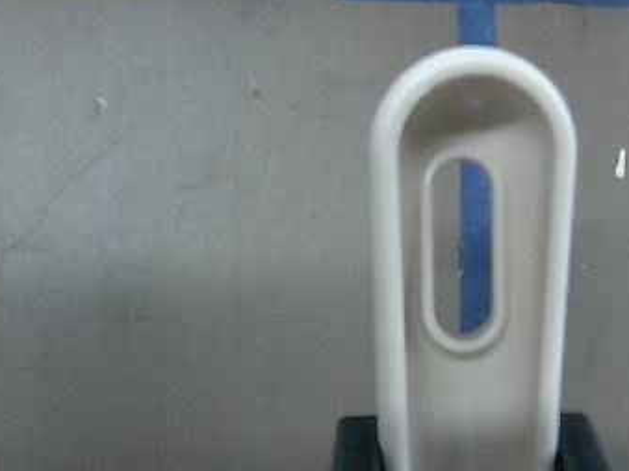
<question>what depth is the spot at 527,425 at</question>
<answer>14.9 cm.</answer>
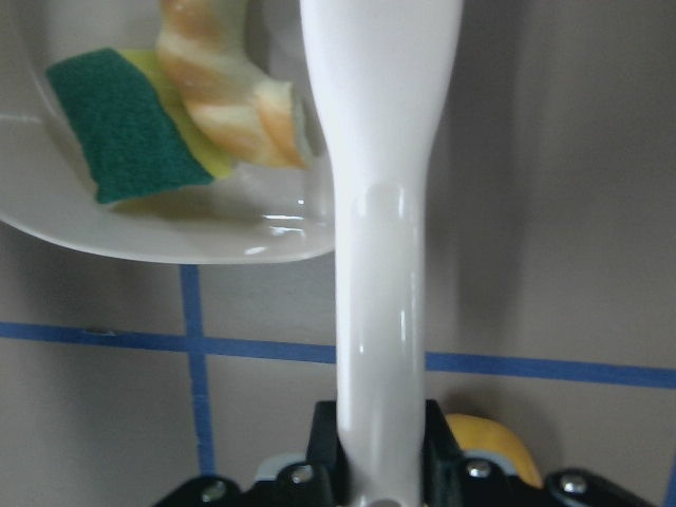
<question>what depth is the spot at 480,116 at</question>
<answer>20.5 cm.</answer>
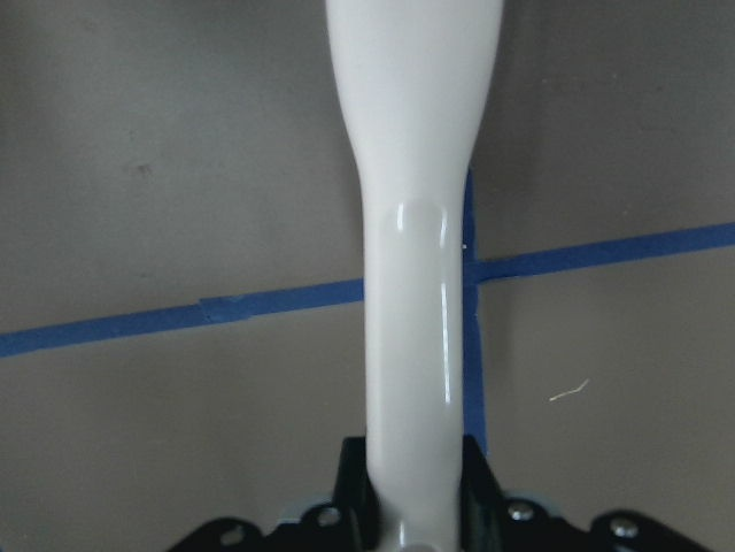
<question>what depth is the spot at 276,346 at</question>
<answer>21.1 cm.</answer>
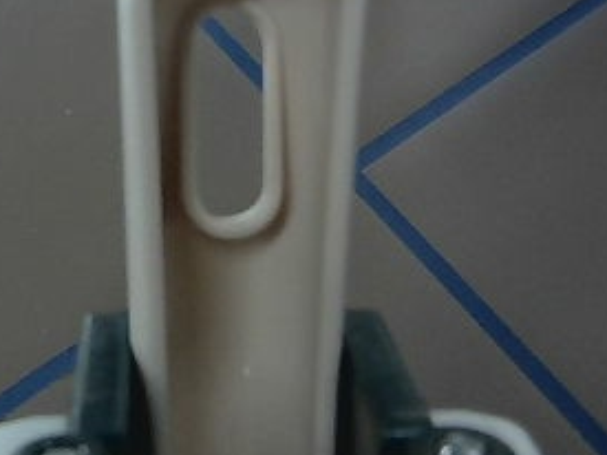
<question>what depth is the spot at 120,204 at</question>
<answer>50.6 cm.</answer>
